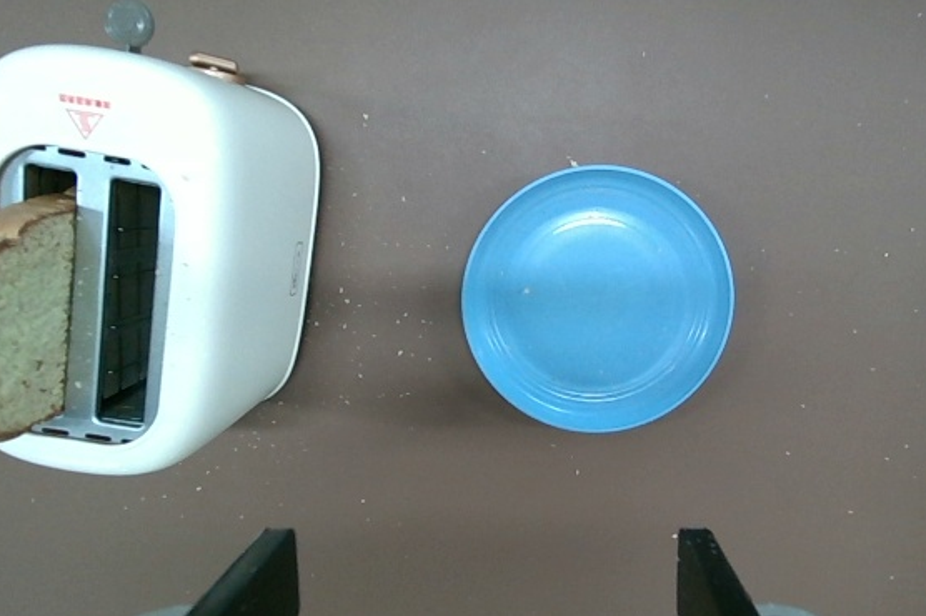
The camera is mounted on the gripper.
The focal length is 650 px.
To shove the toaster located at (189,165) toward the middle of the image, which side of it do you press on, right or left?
Left.
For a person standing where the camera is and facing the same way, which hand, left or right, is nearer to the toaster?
Left.
